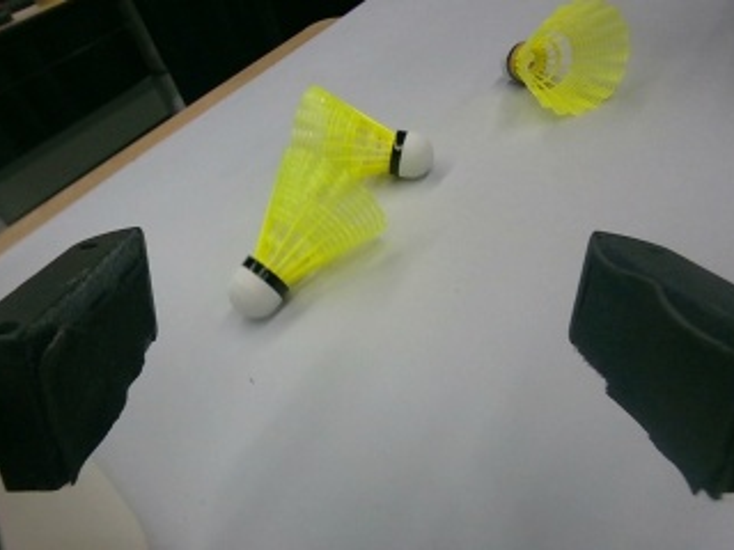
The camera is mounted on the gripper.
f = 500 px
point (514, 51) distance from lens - 339 millimeters
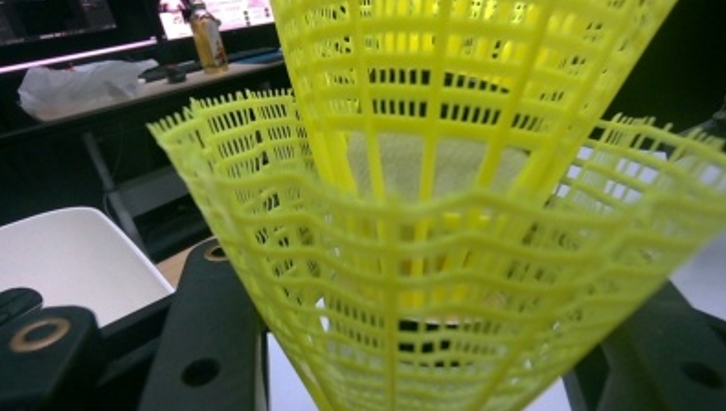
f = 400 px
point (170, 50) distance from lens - 1550 millimeters
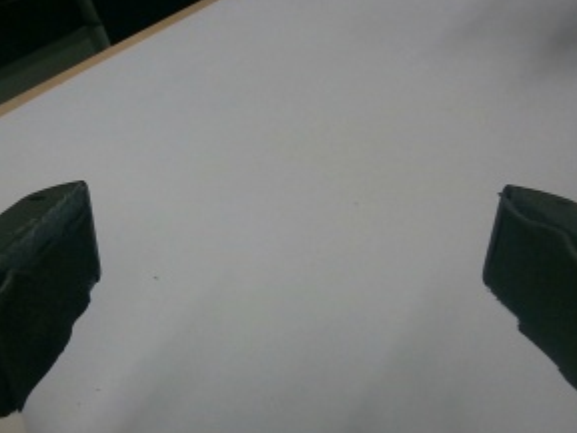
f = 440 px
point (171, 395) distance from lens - 149 millimeters
